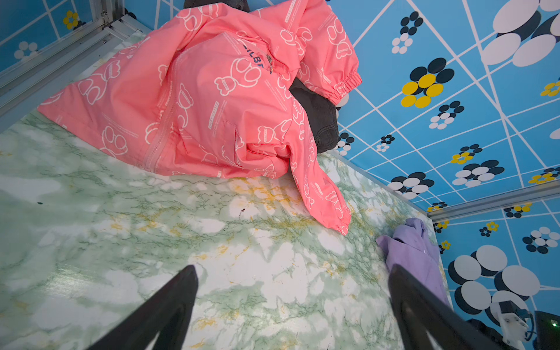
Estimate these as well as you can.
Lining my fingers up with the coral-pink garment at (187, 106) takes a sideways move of 15 centimetres to the left.
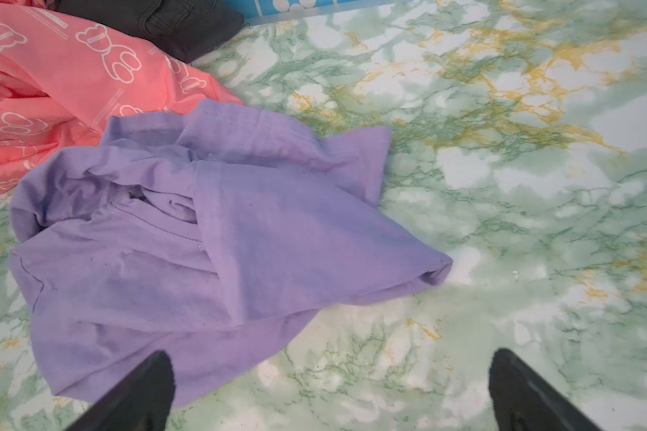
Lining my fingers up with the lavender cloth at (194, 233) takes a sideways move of 12 centimetres to the left.
